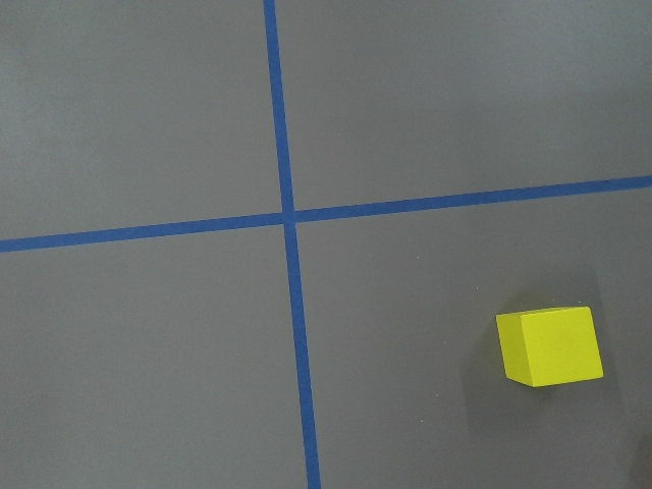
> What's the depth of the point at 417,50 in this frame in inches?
Approx. 16.2 inches
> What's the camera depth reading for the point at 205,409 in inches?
Approx. 14.6 inches
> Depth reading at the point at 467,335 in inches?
Approx. 14.9 inches
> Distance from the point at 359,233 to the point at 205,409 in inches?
Approx. 7.3 inches
